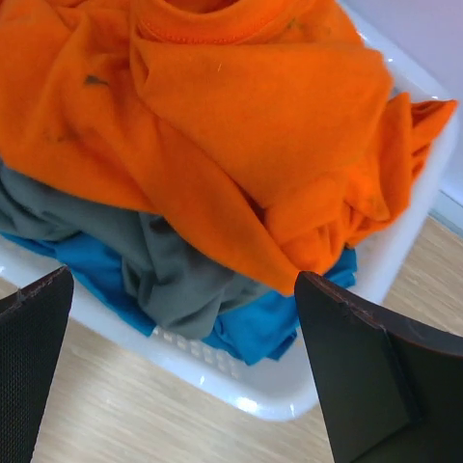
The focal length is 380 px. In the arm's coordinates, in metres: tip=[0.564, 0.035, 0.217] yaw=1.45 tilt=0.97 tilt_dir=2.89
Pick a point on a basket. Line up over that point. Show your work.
Basket: pixel (270, 390)
Spot straight below the gripper: (166, 275)
Error right in the image ≈ 0.074 m
Error up in the image ≈ -0.077 m
Image right, in the arm's axes = (cos(yaw), sin(yaw)) = (cos(1.45), sin(1.45)) = (0.121, 0.993)
Image up, in the arm's axes = (-sin(yaw), cos(yaw)) = (-0.993, 0.121)
Move = error right · image right + error up · image up = 0.074 · (0.121, 0.993) + (-0.077) · (-0.993, 0.121) = (0.085, 0.064) m
New position = tip + move = (0.564, 0.035) + (0.085, 0.064) = (0.649, 0.099) m
Length of the move = √(0.085² + 0.064²) = 0.106 m
Lined up before the move (within 0.02 m)? 0.106 ≥ 0.02, so no
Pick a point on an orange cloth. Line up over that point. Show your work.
Orange cloth: pixel (240, 121)
Spot straight below the gripper: (166, 275)
Error right in the image ≈ 0.025 m
Error up in the image ≈ 0.069 m
Image right, in the arm's axes = (cos(yaw), sin(yaw)) = (cos(1.45), sin(1.45)) = (0.121, 0.993)
Image up, in the arm's axes = (-sin(yaw), cos(yaw)) = (-0.993, 0.121)
Move = error right · image right + error up · image up = 0.025 · (0.121, 0.993) + 0.069 · (-0.993, 0.121) = (-0.065, 0.033) m
New position = tip + move = (0.564, 0.035) + (-0.065, 0.033) = (0.499, 0.068) m
Length of the move = √((-0.065)² + 0.033²) = 0.073 m
Lined up before the move (within 0.02 m)? 0.073 ≥ 0.02, so no
